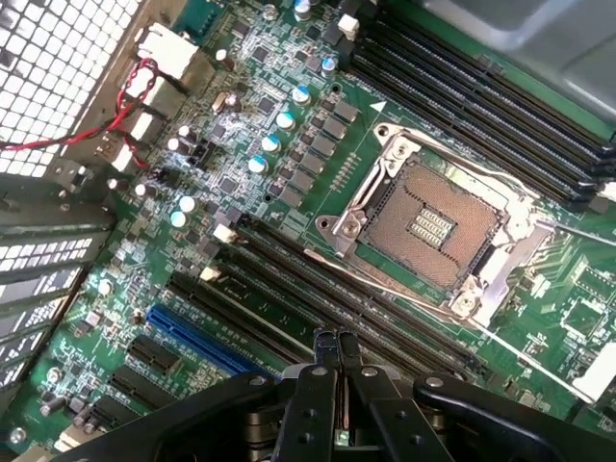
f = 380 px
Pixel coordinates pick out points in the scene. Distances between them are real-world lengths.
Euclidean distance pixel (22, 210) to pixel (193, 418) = 12.3 cm
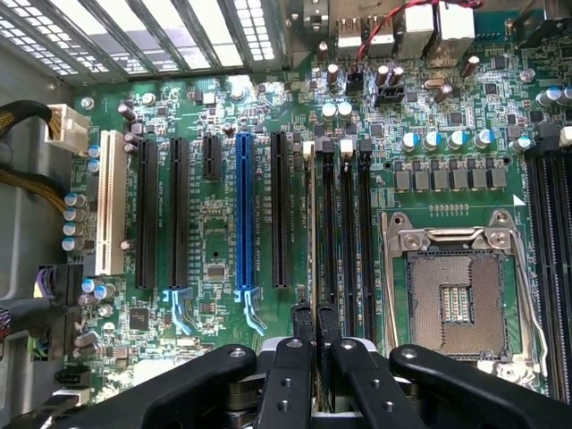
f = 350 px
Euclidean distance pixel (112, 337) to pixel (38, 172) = 10.8 cm
